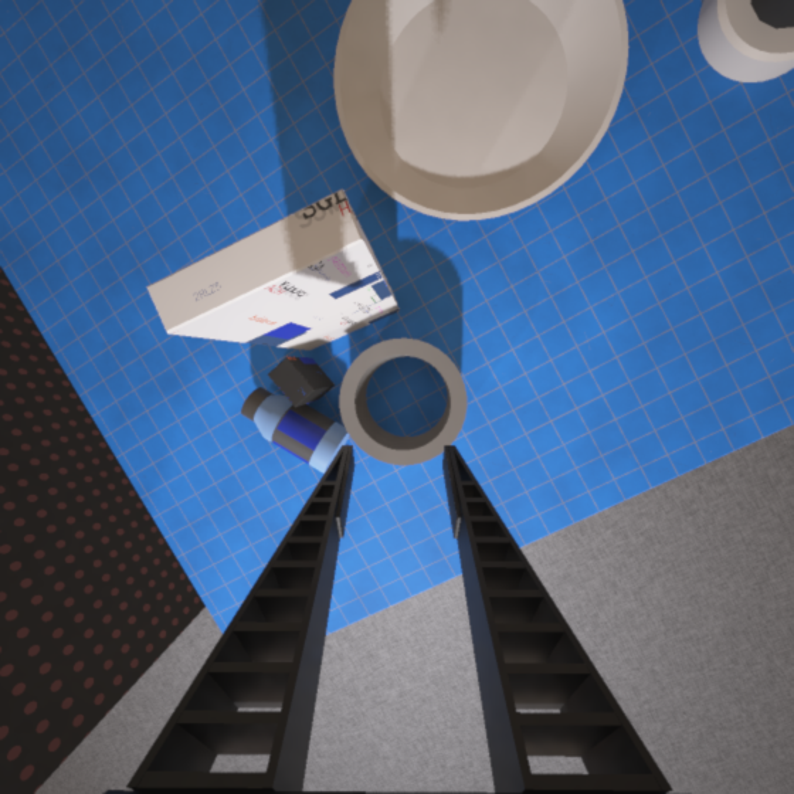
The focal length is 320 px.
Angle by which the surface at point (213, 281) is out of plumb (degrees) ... 90°
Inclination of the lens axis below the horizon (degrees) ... 82°
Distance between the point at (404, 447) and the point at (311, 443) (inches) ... 3 inches
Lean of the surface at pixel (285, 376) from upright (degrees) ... 90°
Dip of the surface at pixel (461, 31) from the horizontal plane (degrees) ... 0°
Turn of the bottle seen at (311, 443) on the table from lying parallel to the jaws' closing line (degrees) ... 30°
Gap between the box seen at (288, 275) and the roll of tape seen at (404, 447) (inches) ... 1 inch
